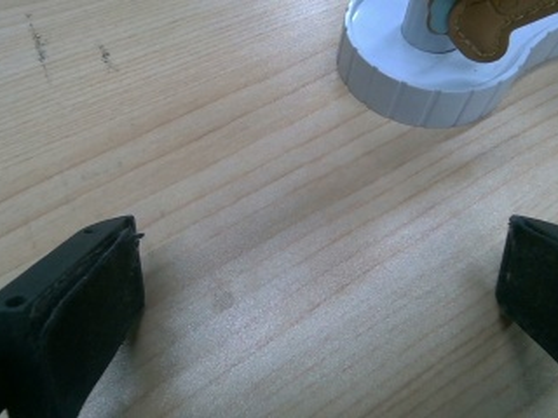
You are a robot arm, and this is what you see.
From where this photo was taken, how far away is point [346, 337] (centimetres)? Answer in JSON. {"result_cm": 9.0}
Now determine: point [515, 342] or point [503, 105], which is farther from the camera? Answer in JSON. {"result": "point [503, 105]"}
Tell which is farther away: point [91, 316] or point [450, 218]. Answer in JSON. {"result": "point [450, 218]"}
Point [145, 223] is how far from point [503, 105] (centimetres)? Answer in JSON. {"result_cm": 11.8}
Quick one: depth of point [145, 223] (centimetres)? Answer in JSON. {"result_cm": 10.5}
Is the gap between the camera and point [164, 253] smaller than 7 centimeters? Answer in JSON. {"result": false}
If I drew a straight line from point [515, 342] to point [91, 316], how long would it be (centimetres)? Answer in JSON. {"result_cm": 9.3}
